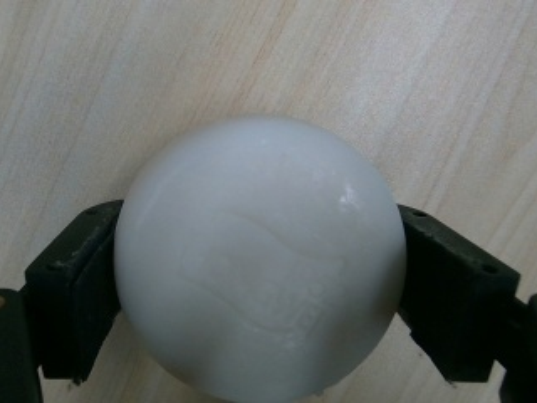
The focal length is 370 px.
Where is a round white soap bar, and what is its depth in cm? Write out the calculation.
Pixel: (260, 245)
Endpoints: (116, 260), (403, 260)
Apparent size = 403 - 116 = 287 px
Physical size ~ 6.0 cm
Distance = focal length * physical size / apparent size = 370 * 6.0 / 287 = 7.7 cm
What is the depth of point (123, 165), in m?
0.106
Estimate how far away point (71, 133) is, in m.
0.104
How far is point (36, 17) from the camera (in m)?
0.100
